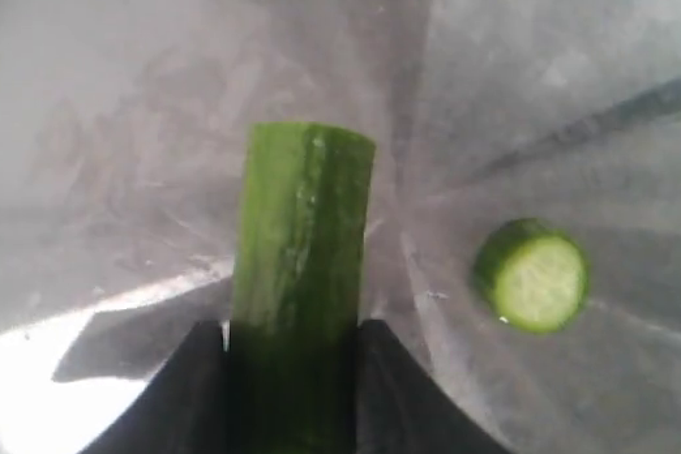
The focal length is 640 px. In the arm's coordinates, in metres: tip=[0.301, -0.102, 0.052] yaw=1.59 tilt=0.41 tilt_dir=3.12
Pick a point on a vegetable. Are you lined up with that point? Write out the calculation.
Vegetable: pixel (299, 279)
Spot straight below the gripper: (290, 367)
Gap right in the picture ≈ 0.001 m
Gap up in the picture ≈ 0.018 m
Picture right, in the arm's axes = (cos(yaw), sin(yaw)) = (cos(1.59), sin(1.59)) = (-0.019, 1.000)
Picture up, in the arm's axes = (-sin(yaw), cos(yaw)) = (-1.000, -0.019)
Move = gap right * picture right + gap up * picture up = 0.001 * (-0.019, 1.000) + 0.018 * (-1.000, -0.019) = (-0.018, 0.001) m
New position = tip + move = (0.301, -0.102) + (-0.018, 0.001) = (0.283, -0.101) m
Length of the move = sqrt((-0.018)^2 + 0.001^2) = 0.018 m
Lined up (within 0.02 m)? 0.018 < 0.02, so yes
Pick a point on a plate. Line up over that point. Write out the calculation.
Plate: pixel (63, 108)
Spot straight below the gripper: (290, 367)
Gap right in the picture ≈ -0.054 m
Gap up in the picture ≈ 0.055 m
Picture right, in the arm's axes = (cos(yaw), sin(yaw)) = (cos(1.59), sin(1.59)) = (-0.019, 1.000)
Picture up, in the arm's axes = (-sin(yaw), cos(yaw)) = (-1.000, -0.019)
Move = gap right * picture right + gap up * picture up = -0.054 * (-0.019, 1.000) + 0.055 * (-1.000, -0.019) = (-0.054, -0.055) m
New position = tip + move = (0.301, -0.102) + (-0.054, -0.055) = (0.247, -0.157) m
Length of the move = sqrt((-0.054)^2 + (-0.055)^2) = 0.077 m
Lined up before moving (within 0.02 m)? 0.077 >= 0.02, so no
